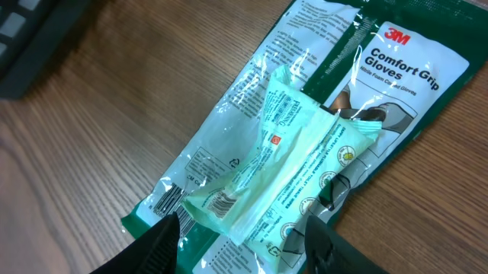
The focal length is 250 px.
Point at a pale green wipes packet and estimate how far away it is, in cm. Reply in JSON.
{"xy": [248, 205], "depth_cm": 15.7}
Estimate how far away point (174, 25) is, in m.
0.261
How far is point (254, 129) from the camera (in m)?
0.199
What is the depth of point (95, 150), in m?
0.267
